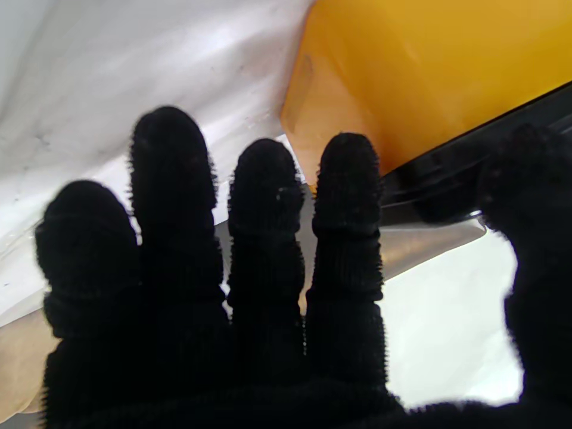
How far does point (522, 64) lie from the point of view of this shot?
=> The depth of point (522, 64) is 9.5cm.
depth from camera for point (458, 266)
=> The distance from the camera to point (458, 266) is 52.0cm.
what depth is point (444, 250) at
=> The depth of point (444, 250) is 52.4cm.
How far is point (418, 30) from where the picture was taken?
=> Along the camera's viewing axis, point (418, 30) is 9.1cm out.
